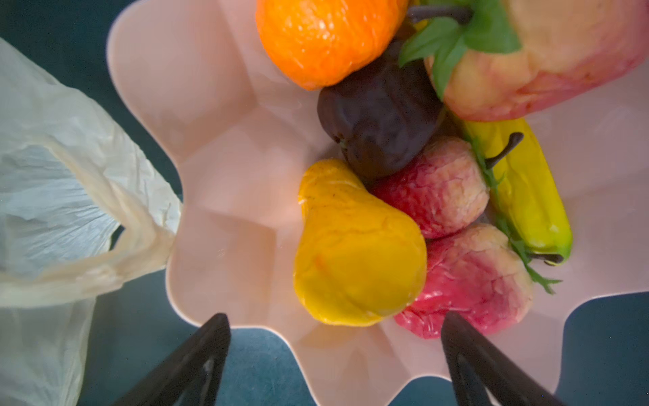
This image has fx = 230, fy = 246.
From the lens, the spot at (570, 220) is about 0.13 metres away.
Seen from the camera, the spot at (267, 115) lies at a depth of 0.12 metres.
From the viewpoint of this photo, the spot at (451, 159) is 0.11 metres away.
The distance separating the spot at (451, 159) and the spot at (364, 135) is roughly 0.05 metres.
